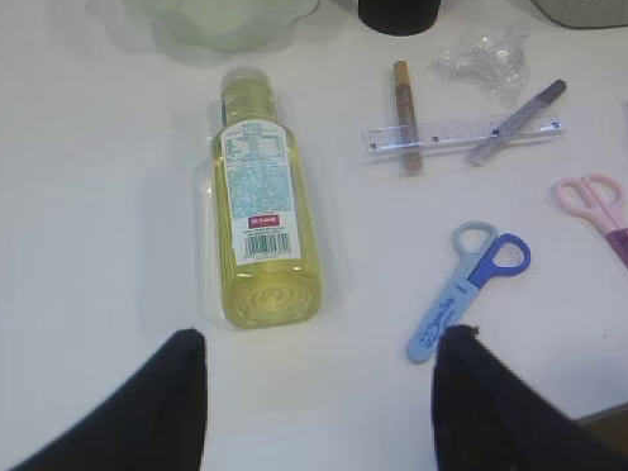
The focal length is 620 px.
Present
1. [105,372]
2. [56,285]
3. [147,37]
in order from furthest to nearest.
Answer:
1. [147,37]
2. [56,285]
3. [105,372]

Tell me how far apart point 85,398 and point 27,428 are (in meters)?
0.03

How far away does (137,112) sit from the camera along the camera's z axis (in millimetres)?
511

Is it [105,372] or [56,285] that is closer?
[105,372]

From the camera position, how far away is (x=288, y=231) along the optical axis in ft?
1.20

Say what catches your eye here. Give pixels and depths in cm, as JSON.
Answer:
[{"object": "bottle", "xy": [260, 217], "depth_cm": 36.9}]

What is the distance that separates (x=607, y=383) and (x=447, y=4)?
401 millimetres

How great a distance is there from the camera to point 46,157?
18.79 inches

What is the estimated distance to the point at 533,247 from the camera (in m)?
0.44

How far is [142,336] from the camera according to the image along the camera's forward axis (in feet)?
1.28

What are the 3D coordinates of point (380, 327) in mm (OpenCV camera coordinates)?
(42, 58, 398)

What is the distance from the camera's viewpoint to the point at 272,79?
0.54 m

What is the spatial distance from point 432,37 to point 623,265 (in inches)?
10.91

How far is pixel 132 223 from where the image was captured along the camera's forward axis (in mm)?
441

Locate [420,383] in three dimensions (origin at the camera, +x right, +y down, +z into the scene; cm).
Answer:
(6.4, 8.8, 37.7)

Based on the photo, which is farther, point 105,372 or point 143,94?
point 143,94

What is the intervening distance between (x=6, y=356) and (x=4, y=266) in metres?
0.07

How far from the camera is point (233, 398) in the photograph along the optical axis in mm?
368
